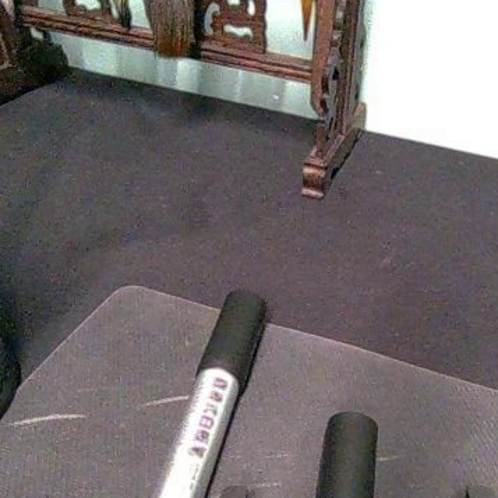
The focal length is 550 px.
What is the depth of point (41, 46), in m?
0.407
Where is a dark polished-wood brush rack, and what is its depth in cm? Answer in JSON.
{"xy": [4, 63], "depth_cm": 38.7}
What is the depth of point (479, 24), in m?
0.332
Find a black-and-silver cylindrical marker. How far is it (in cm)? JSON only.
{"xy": [225, 367], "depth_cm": 21.1}
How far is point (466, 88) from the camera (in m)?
0.359
